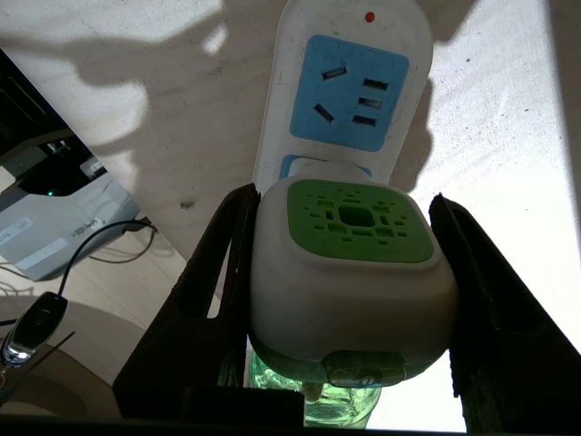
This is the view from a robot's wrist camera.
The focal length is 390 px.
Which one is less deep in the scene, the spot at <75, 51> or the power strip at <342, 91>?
The power strip at <342, 91>.
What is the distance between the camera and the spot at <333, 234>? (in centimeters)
8.7 centimeters.
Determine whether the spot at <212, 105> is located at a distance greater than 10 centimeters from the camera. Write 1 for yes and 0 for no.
1
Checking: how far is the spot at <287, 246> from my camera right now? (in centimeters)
8.4 centimeters.
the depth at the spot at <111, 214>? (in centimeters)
82.1 centimeters.
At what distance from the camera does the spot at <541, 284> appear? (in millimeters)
223 millimeters.
